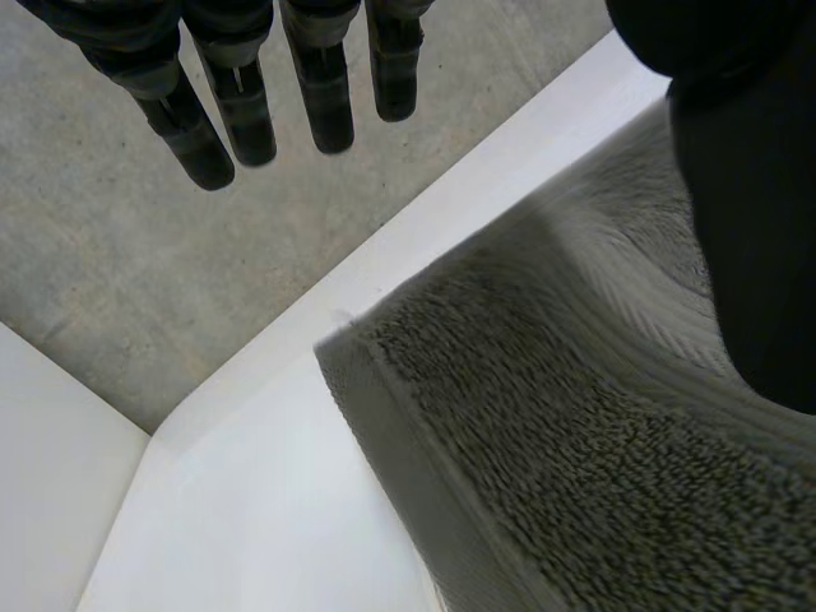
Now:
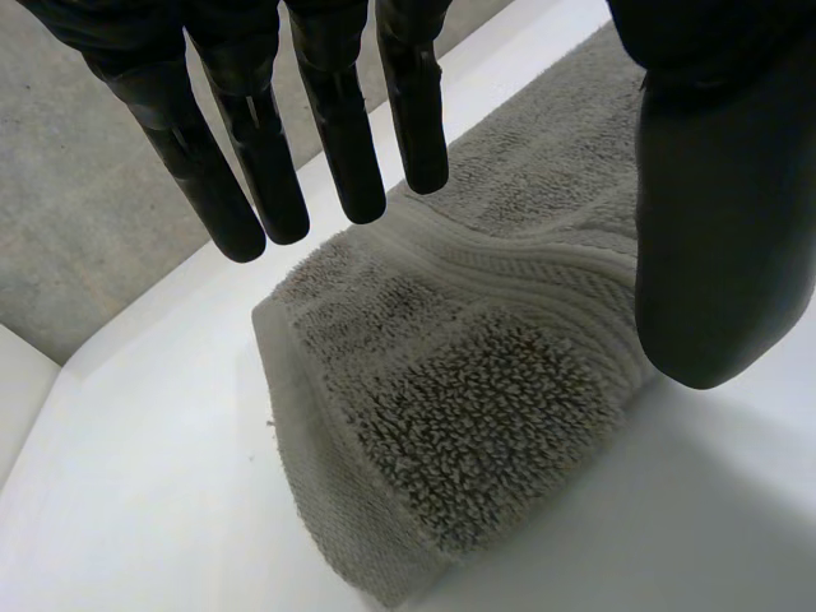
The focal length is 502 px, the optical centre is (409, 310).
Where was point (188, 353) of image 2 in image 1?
[289, 452]
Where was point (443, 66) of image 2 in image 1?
[561, 87]
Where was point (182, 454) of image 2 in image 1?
out of view
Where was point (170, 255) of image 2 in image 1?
[261, 313]
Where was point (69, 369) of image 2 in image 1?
[158, 438]
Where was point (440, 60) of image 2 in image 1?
[555, 81]
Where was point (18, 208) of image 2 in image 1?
[111, 269]
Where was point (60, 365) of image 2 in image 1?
[149, 434]
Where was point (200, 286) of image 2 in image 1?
[298, 353]
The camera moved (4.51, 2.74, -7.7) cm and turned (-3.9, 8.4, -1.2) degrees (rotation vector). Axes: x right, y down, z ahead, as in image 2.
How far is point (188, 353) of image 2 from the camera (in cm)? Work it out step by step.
In image 1: (289, 452)
Lens distortion: small
Without the rotation = (289, 452) rotated by (3.9, -8.4, 1.2) degrees = (208, 418)
Shift in y = 418 − 353 = 65 px
Pixels from centre = 418 − 310 = 108 px
Depth = (focal length × move down − pixels from centre × move ahead) / shift = (502 × 2.74 − 108 × (-7.7)) / 65 = (1375.48 − (-831.6)) / 65 = 2207.08 / 65 = 34.0 cm
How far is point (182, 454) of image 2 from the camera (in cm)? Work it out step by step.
In image 1: out of view, so can't triangulate
Depth by eye ≈ 24.1 cm
